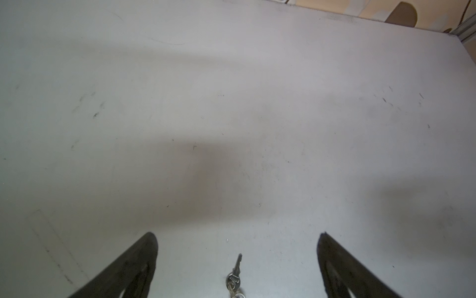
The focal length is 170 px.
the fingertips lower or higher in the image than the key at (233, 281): higher
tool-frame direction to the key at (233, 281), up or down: down
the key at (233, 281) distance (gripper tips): 11.4 cm
